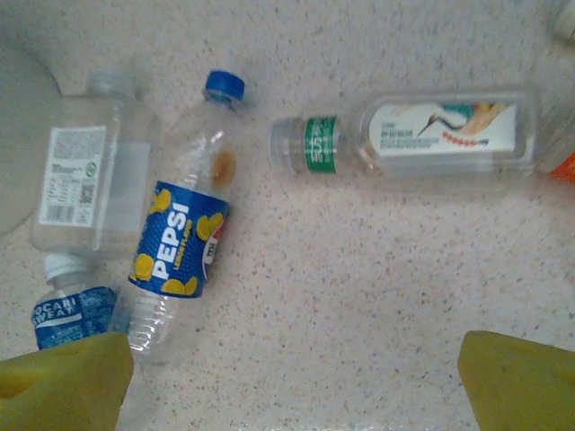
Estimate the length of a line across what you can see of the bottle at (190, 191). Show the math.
Physical size ≈ 21.6 cm
Edges: (143, 355), (225, 71)
Size in pixels = √((225 − 143)² + (355 − 71)²) = 296 px
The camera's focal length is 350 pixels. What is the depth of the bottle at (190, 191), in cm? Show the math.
Distance from the camera = focal length × physical size ÷ size in pixels = 350 × 21.6 ÷ 296 = 25.5 cm
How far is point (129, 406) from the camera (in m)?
0.306
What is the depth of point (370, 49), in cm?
27.7
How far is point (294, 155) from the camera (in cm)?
23.8
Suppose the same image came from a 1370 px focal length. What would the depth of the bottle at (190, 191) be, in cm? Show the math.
Distance from the camera = focal length × physical size ÷ size in pixels = 1370 × 21.6 ÷ 296 = 100.0 cm
